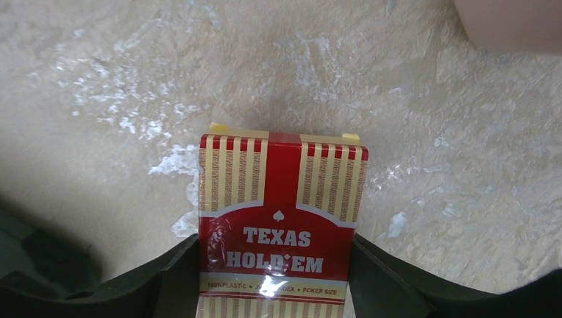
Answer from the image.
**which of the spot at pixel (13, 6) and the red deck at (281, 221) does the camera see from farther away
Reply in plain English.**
Between the spot at pixel (13, 6) and the red deck at (281, 221), the object deeper in the scene is the spot at pixel (13, 6).

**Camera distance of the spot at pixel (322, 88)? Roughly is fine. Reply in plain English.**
The spot at pixel (322, 88) appears at a camera distance of 16 cm.

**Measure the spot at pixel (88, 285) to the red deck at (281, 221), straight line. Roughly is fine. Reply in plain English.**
The segment joining the spot at pixel (88, 285) and the red deck at (281, 221) has a length of 12 cm.

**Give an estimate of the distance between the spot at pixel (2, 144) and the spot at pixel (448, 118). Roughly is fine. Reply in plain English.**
A string stretched from the spot at pixel (2, 144) to the spot at pixel (448, 118) would measure 24 cm.

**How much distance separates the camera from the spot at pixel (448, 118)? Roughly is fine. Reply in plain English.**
From the look of it, the spot at pixel (448, 118) is 17 cm from the camera.

